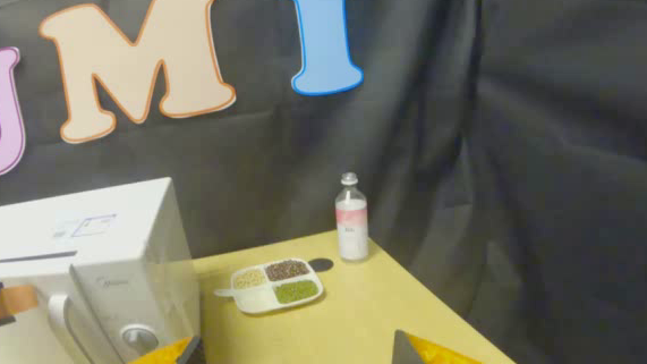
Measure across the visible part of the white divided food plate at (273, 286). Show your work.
True size ≈ 16.5 cm
Edge pixels: (229, 295), (316, 276)
Apparent size = √((316 − 229)² + (295 − 276)²) = 89 px
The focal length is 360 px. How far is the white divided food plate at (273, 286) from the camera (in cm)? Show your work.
Depth = focal length × true size ÷ apparent size = 360 × 16.5 ÷ 89 = 66.7 cm
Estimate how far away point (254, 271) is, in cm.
69.1
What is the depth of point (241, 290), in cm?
63.6
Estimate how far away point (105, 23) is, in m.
0.567
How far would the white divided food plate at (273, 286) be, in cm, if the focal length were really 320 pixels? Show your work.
Depth = focal length × true size ÷ apparent size = 320 × 16.5 ÷ 89 = 59.3 cm
